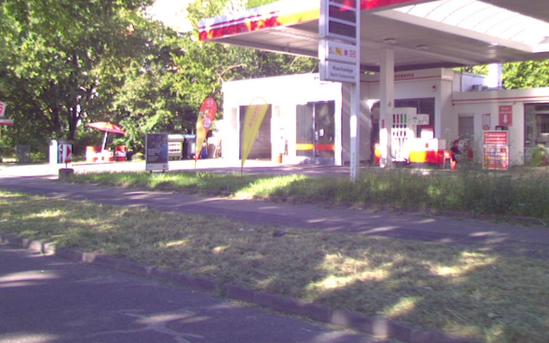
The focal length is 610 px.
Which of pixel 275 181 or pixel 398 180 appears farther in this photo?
pixel 275 181

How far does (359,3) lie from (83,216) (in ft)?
26.6

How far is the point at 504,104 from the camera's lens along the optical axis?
86.3 feet

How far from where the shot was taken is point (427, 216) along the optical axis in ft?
36.5

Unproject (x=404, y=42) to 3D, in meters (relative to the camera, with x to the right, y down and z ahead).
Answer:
(4.97, -4.84, 23.24)

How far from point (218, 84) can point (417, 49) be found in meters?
16.1

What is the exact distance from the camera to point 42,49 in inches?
1291

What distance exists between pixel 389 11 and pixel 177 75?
67.5 ft

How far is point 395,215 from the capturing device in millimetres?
11230

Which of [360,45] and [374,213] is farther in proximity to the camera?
[360,45]

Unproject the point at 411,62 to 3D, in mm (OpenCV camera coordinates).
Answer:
(6702, -5182, 29683)

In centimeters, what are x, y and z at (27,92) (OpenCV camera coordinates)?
(-1442, -444, 3528)

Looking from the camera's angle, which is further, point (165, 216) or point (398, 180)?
point (398, 180)

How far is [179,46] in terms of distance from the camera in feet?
136

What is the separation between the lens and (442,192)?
40.3ft

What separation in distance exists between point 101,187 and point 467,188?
402 inches

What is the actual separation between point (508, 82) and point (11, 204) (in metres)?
25.2

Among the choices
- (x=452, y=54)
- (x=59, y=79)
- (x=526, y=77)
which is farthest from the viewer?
(x=59, y=79)

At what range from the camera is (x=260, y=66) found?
139 feet

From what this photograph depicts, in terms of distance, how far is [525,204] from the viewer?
1104 centimetres

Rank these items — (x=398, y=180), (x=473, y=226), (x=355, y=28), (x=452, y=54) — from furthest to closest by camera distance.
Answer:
(x=452, y=54) > (x=355, y=28) > (x=398, y=180) > (x=473, y=226)

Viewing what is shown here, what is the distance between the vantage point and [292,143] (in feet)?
103

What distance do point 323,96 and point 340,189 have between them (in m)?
16.2
